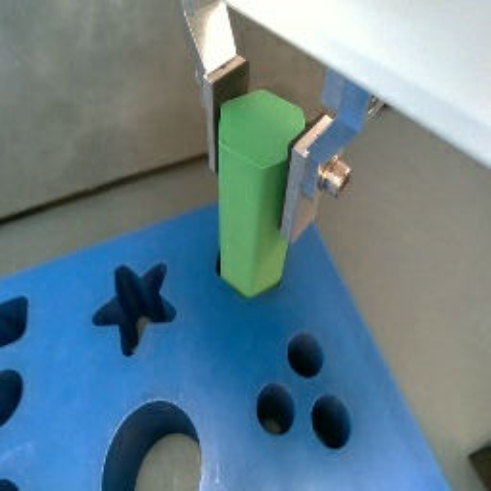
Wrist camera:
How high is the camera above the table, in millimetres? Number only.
197
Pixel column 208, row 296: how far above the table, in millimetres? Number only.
49
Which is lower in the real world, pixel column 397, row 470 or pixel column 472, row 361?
pixel column 472, row 361
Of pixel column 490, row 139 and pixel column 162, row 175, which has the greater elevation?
pixel column 490, row 139
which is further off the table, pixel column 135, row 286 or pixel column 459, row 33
pixel column 459, row 33
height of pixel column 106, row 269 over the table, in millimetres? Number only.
49
